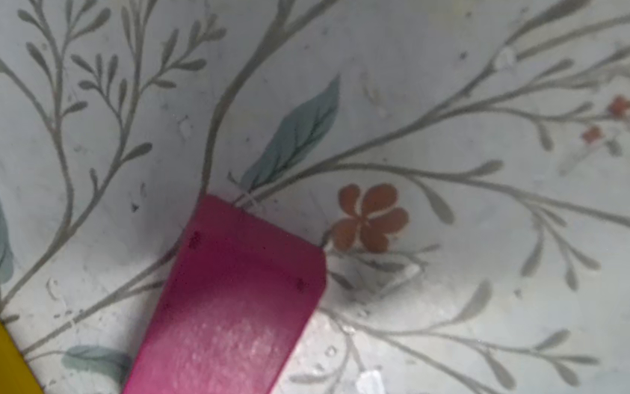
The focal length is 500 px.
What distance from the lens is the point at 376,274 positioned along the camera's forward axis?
0.380 ft

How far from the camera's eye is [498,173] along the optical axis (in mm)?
108

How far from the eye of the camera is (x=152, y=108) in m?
0.101

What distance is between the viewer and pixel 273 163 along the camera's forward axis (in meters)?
0.107

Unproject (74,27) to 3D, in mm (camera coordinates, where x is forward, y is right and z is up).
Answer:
(95, -51, 33)

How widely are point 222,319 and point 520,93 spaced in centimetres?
7.0

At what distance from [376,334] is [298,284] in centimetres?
2.8

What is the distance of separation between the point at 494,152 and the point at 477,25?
0.023 m

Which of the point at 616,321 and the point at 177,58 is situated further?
the point at 616,321

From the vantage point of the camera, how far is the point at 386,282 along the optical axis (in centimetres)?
11.6

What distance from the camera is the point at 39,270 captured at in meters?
0.114

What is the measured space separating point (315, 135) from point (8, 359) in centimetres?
9.2

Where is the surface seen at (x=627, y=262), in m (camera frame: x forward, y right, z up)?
(0.115, 0.059, -0.011)

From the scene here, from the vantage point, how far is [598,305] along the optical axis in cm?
11.9

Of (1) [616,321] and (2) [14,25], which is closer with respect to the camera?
(2) [14,25]

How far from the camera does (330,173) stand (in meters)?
0.107
